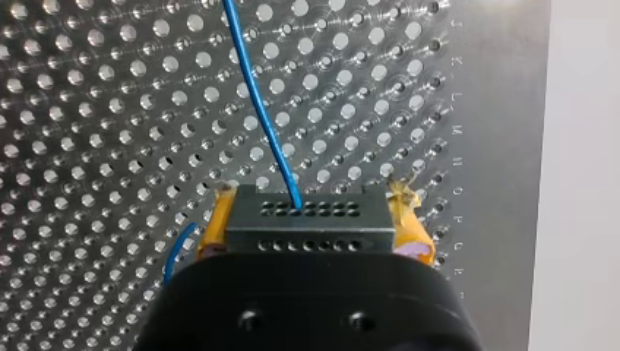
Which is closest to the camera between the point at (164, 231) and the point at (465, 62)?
The point at (465, 62)
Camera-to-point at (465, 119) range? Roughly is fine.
~29 centimetres
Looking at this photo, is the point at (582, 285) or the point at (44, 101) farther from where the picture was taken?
The point at (582, 285)
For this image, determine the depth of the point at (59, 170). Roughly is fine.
~32 centimetres
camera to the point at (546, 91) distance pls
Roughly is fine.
~28 centimetres
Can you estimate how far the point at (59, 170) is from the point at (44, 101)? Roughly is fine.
~5 centimetres
